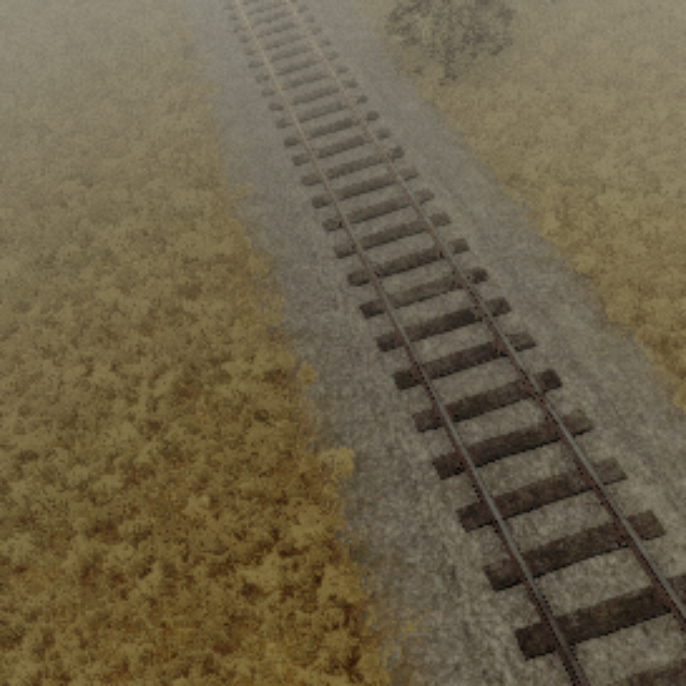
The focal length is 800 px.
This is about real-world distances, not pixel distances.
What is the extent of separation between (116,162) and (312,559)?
45.1 ft

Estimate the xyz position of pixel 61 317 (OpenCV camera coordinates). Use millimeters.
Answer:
(-6327, -575, 17601)

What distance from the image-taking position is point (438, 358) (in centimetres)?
1434

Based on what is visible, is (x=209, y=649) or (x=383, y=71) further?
(x=383, y=71)

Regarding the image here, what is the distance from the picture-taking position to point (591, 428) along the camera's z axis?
1270 cm

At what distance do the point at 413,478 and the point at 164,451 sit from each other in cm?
486

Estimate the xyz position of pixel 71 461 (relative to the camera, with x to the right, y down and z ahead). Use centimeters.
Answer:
(-509, 219, 1470)

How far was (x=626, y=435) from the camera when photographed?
41.5ft

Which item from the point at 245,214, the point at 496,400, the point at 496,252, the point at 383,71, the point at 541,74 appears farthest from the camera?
the point at 383,71

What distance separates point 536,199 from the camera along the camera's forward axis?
18.0m

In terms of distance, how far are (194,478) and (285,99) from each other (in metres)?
11.8

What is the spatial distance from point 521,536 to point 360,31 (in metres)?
18.0

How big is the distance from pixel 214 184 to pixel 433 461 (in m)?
10.9

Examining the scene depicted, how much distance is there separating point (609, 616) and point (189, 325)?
10.0m

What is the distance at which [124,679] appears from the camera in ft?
38.6

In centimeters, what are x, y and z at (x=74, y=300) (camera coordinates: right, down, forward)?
(-629, -101, 1832)

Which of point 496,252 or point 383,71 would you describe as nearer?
point 496,252

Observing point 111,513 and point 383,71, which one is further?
point 383,71

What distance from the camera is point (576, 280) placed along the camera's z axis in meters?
15.5

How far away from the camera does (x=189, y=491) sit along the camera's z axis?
14.0 m

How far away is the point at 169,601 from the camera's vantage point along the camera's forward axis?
1249 cm

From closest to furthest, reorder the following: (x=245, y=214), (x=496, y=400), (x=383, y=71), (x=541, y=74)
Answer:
1. (x=496, y=400)
2. (x=245, y=214)
3. (x=541, y=74)
4. (x=383, y=71)

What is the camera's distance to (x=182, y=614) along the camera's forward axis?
12.4 metres
